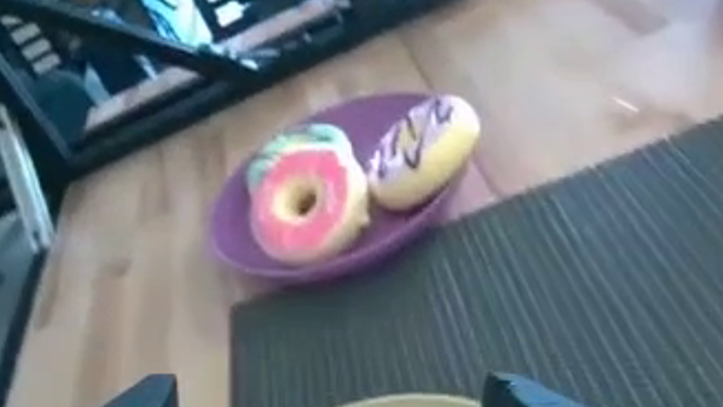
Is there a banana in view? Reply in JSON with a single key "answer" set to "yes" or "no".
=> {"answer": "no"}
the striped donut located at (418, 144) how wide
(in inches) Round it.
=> 3 in
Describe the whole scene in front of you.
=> A purple dish holding colourful pastry-like items, including a ring with pink icing, sits on a light wooden surface. A dark, ribbed mat lies beside it, and part of a pale round object shows at the bottom edge. Some dark-framed equipment stands at the upper left, and the picture is rather blurry.
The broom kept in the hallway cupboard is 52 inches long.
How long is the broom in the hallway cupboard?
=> 52 inches
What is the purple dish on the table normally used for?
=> Holding or serving food
